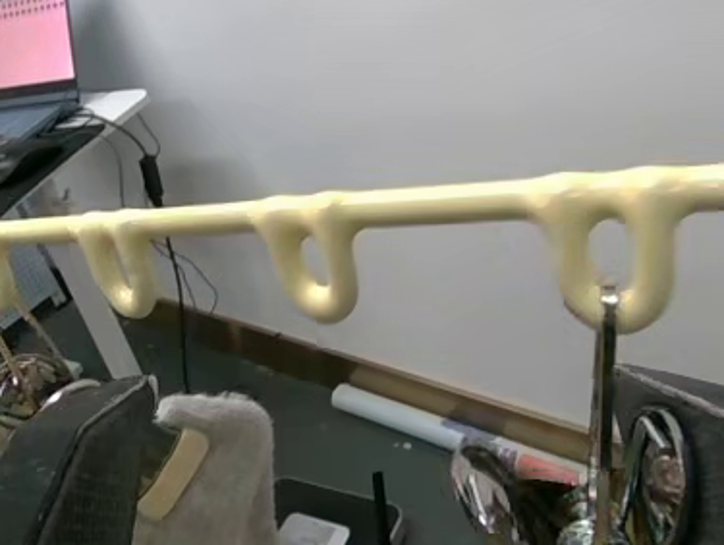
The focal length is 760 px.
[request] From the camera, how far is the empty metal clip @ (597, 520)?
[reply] 0.097 m
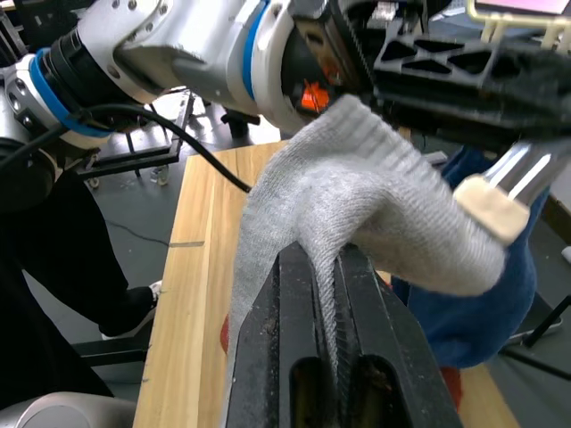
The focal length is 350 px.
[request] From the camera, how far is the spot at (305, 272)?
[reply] 0.073 m
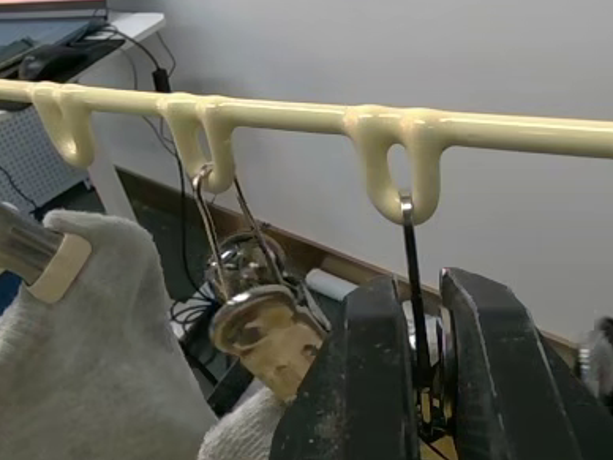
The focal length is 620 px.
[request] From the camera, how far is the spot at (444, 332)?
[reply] 0.090 m
